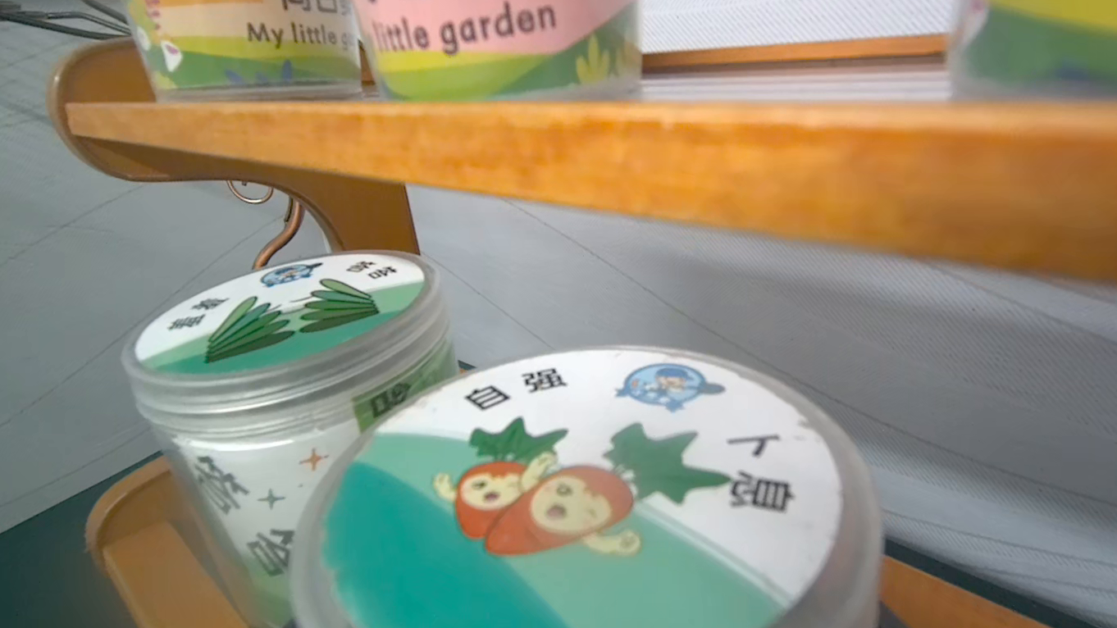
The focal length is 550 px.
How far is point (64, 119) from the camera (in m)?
0.172
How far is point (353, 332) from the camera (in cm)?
14.8
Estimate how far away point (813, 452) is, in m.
0.084
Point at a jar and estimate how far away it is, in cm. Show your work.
Pixel: (588, 567)
Edge pixels: (292, 581), (877, 581)
Size in pixels = 877 - 292 = 585 px
Physical size ≈ 7.7 cm
Distance = focal length × physical size / size in pixels = 550 × 7.7 / 585 = 7.2 cm
